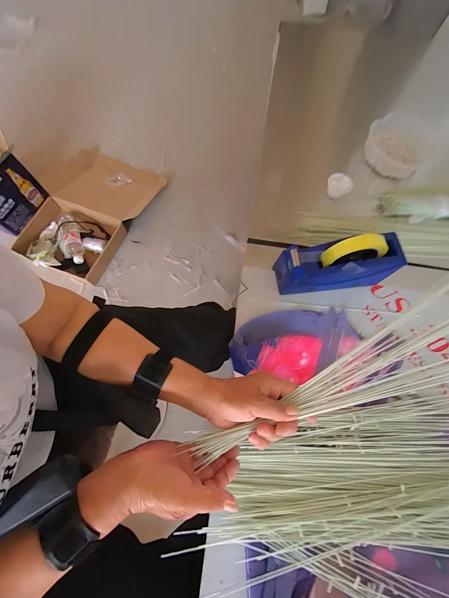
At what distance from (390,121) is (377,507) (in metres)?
0.777

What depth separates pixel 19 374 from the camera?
0.209 metres

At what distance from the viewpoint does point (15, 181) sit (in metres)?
0.884

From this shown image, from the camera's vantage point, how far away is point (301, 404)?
29.2 cm

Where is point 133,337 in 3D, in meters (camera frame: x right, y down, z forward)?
(-0.114, 0.048, 0.298)

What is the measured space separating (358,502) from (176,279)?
0.828 metres

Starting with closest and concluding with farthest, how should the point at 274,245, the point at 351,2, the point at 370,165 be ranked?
1. the point at 274,245
2. the point at 370,165
3. the point at 351,2

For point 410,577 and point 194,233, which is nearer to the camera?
point 410,577

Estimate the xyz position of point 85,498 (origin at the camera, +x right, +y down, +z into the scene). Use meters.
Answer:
(-0.134, 0.193, 0.228)

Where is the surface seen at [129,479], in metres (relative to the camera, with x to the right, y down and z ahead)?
(-0.096, 0.182, 0.239)

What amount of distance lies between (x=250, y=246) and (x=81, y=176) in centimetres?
107.3

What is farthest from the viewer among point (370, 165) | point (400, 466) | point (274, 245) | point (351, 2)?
point (351, 2)

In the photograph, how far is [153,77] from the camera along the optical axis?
83.3 cm

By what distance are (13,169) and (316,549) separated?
4.406 ft

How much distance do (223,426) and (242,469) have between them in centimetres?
12.6

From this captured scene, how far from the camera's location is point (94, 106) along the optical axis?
3.507 feet

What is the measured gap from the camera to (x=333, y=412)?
0.389 metres

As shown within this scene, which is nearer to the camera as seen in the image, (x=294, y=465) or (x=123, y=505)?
(x=123, y=505)

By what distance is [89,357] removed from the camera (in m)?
0.285

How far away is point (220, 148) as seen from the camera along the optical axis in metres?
1.065

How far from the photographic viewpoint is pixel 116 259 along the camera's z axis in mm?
968

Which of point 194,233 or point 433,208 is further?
point 194,233

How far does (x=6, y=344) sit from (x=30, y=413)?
7.0 centimetres
